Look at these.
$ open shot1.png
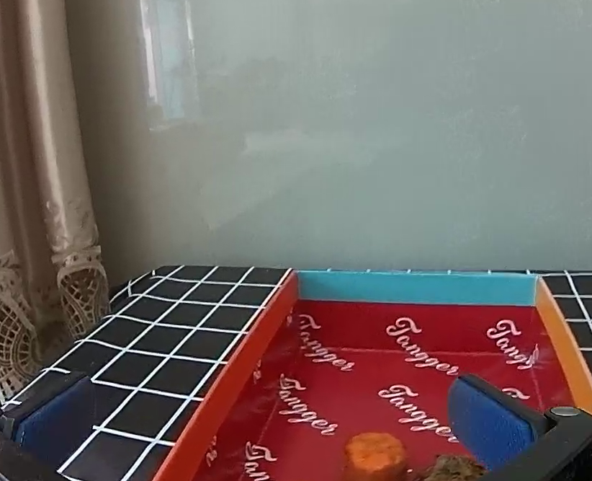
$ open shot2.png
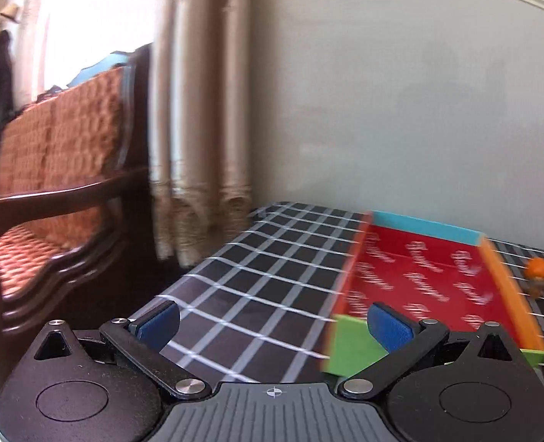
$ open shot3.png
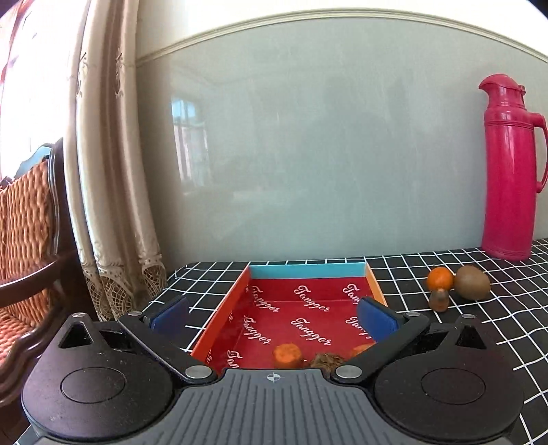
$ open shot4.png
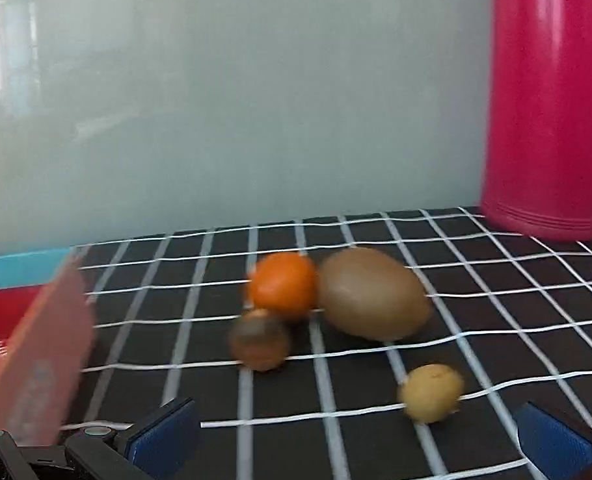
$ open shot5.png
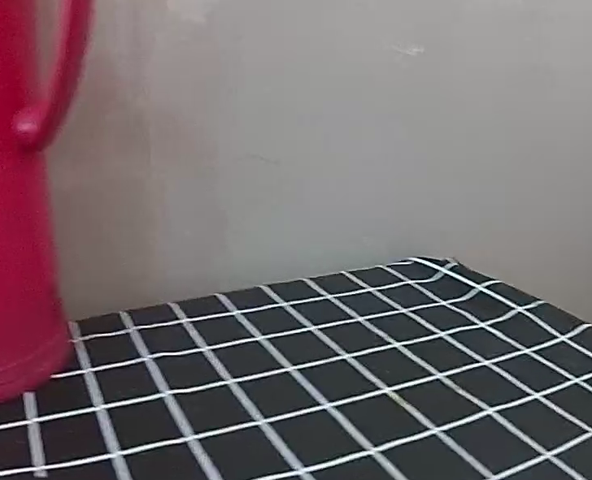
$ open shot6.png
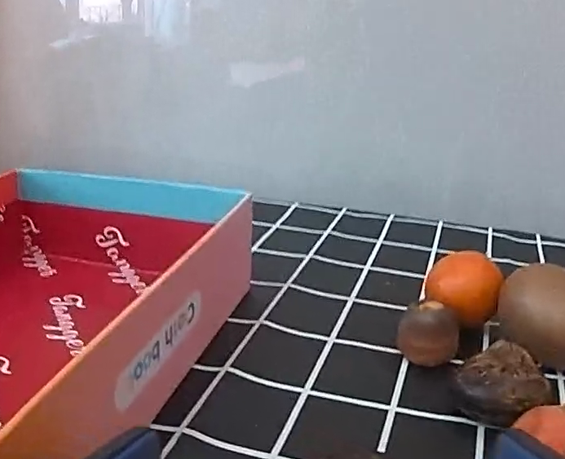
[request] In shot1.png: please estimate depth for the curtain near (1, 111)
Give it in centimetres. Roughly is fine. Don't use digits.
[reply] fifty-one centimetres
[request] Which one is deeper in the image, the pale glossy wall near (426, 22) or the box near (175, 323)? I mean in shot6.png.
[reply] the pale glossy wall
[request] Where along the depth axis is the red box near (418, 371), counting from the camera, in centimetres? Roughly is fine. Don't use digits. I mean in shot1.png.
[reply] thirty-four centimetres
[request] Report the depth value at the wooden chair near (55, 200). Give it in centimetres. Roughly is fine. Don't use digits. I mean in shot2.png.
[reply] forty centimetres
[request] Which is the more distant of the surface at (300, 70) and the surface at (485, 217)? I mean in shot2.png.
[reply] the surface at (300, 70)
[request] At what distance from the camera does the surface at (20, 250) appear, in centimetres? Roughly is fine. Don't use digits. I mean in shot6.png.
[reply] thirty-eight centimetres
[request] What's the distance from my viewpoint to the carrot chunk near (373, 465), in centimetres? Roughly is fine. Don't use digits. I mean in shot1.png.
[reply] twenty-two centimetres
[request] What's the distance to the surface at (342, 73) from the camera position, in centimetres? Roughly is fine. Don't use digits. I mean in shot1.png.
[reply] fifty-two centimetres
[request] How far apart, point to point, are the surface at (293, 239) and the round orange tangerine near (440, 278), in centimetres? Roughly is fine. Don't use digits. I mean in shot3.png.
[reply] thirty-two centimetres
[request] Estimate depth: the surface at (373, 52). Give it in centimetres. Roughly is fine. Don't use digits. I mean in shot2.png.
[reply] forty-eight centimetres
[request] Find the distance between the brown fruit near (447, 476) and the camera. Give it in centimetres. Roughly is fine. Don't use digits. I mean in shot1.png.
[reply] twenty-one centimetres
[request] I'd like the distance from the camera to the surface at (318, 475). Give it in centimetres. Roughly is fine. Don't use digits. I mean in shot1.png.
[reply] twenty-five centimetres
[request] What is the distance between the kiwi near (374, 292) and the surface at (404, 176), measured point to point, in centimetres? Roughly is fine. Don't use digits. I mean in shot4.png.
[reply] twenty-six centimetres
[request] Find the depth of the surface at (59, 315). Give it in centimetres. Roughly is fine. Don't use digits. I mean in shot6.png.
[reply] thirty-one centimetres
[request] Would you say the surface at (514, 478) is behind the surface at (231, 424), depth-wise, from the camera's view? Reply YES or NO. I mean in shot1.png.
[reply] NO
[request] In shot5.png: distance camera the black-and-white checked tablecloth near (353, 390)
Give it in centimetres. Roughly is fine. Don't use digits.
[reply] thirty-three centimetres
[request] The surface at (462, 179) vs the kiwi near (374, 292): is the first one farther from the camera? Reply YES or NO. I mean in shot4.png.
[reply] YES
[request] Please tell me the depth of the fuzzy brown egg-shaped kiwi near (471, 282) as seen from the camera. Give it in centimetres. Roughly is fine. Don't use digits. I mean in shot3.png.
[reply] twenty-seven centimetres
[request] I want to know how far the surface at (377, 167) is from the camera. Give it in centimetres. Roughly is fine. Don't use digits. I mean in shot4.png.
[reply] forty-seven centimetres
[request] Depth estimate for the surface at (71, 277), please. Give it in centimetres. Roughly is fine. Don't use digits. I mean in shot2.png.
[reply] fifty centimetres
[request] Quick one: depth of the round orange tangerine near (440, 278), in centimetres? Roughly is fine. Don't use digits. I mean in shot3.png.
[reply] thirty-one centimetres
